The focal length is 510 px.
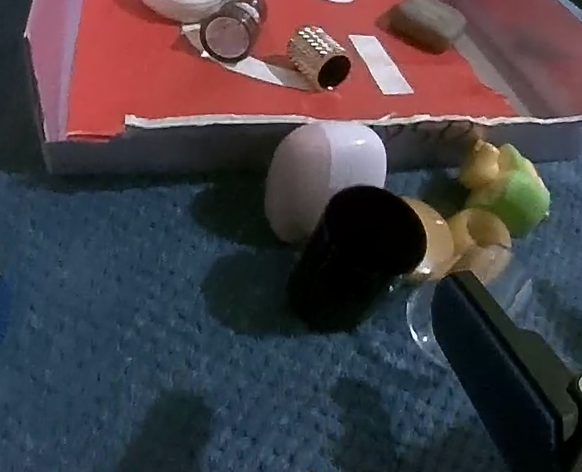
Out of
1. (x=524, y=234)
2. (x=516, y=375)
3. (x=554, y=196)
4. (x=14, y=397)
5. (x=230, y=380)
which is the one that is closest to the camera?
(x=516, y=375)

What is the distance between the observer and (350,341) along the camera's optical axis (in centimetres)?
18.7

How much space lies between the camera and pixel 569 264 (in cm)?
24.0

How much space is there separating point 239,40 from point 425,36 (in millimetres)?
140

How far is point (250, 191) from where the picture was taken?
217 millimetres

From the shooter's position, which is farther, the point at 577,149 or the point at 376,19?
the point at 376,19

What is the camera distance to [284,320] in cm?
18.6

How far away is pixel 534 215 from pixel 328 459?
5.55 inches

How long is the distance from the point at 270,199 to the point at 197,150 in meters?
0.034

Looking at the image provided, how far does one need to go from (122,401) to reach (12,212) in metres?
0.086

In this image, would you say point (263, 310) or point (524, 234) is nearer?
point (263, 310)

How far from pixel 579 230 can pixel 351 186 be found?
16.9 cm

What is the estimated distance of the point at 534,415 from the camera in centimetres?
7.3

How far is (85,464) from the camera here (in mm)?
136

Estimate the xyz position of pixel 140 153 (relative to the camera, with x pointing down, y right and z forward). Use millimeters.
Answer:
(-30, -56, 184)

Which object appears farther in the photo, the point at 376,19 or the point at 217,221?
the point at 376,19

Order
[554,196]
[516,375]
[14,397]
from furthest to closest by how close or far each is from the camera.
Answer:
1. [554,196]
2. [14,397]
3. [516,375]

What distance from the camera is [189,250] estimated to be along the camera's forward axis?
7.57 inches

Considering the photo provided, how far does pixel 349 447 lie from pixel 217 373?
0.051 meters

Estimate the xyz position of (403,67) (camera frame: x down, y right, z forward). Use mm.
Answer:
(-103, 73, 307)

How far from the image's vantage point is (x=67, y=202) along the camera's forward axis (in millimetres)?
188

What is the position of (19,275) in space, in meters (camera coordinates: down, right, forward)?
(0.017, -0.095, 0.165)

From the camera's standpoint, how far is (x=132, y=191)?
20.0 cm
